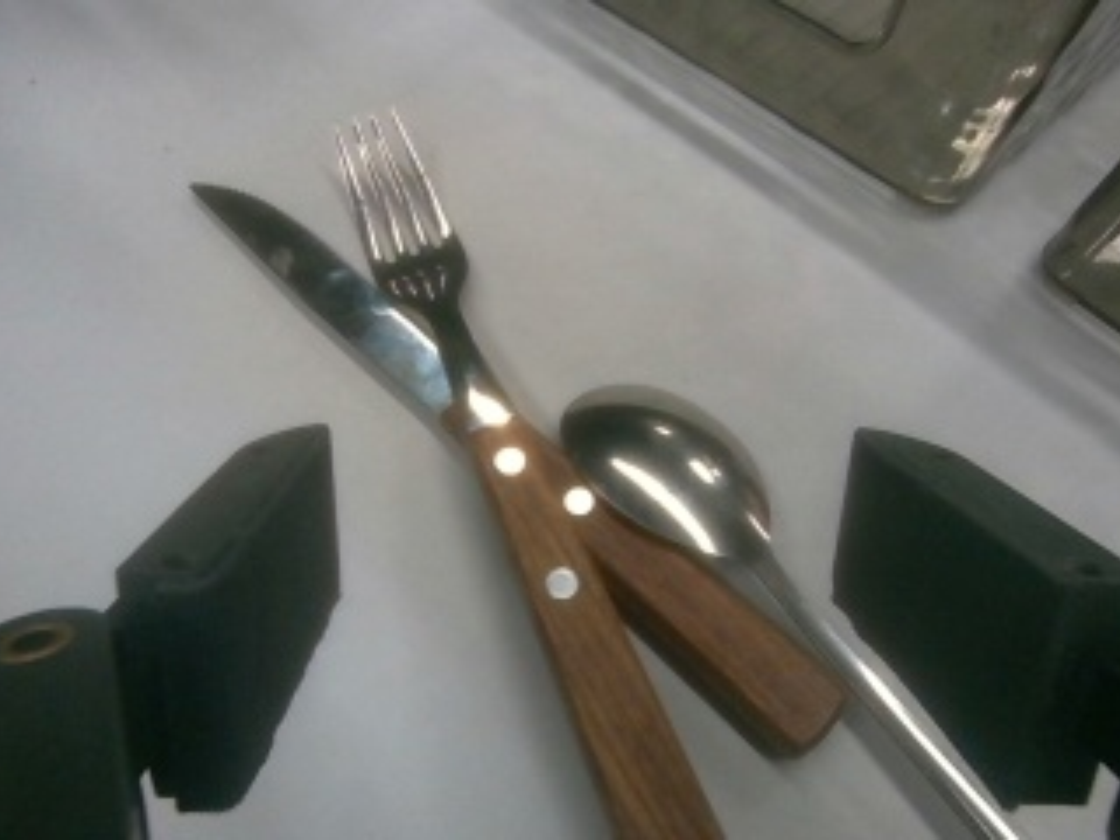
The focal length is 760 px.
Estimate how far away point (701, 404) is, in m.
0.177
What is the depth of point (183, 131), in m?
0.228
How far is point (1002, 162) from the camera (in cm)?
19.8
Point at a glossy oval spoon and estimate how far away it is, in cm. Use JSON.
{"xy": [659, 456], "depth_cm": 16.6}
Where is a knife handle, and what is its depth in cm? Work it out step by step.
Location: (593, 631)
Opposite edges: (548, 652), (622, 622)
Size in the image = √((622 - 548)² + (652 - 622)²) = 80 px
Physical size ≈ 1.4 cm
Depth = focal length · physical size / size in the image = 760 · 1.4 / 80 = 13.3 cm
